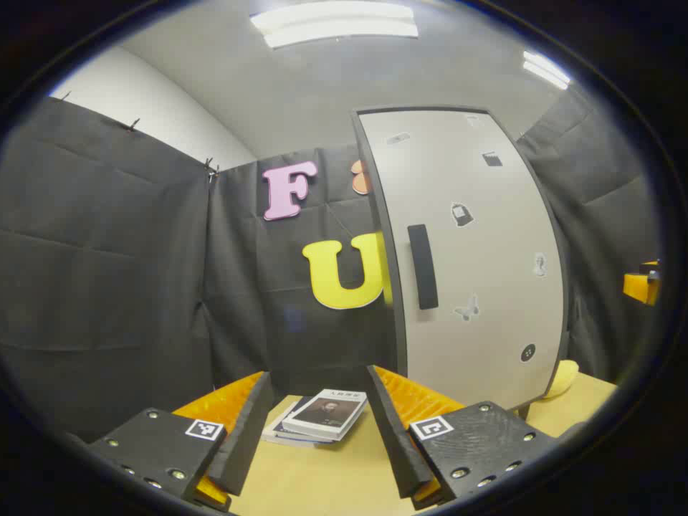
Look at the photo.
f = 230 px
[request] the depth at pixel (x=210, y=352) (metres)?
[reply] 0.894 m.
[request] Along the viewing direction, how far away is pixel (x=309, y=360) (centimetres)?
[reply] Maybe 92.2 cm.
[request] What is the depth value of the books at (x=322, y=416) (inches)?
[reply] 20.7 in.
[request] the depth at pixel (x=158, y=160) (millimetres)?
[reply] I'd say 738 mm.
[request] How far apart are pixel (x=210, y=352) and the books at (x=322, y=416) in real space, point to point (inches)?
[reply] Somewhere around 27.5 in.
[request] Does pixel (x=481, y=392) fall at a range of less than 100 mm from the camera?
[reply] no
